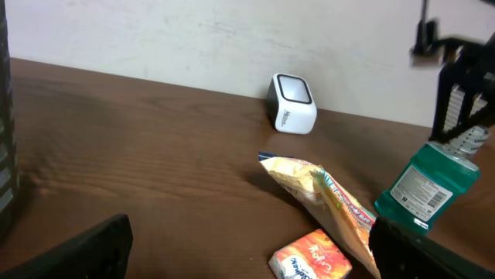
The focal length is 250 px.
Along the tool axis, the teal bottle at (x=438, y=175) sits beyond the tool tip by 0.190 m.
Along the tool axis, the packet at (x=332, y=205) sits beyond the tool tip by 0.147 m.
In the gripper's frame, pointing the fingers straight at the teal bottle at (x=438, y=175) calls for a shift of 0.239 m to the right and 0.105 m down.
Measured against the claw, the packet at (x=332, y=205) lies right.
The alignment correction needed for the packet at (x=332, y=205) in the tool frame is 0.093 m to the right and 0.116 m down.
